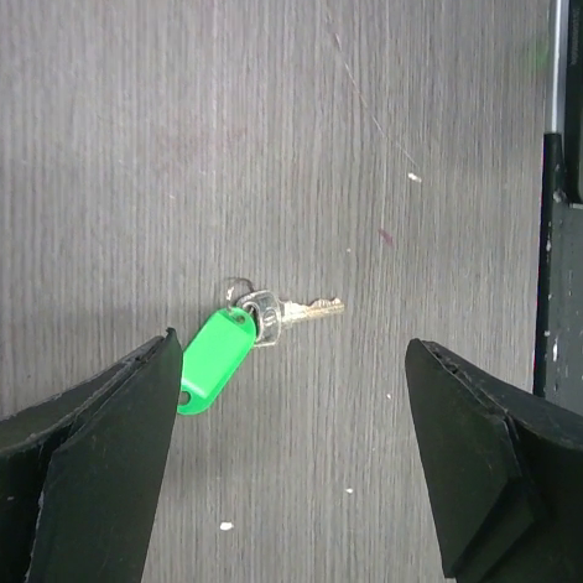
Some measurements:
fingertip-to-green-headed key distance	6.0 centimetres
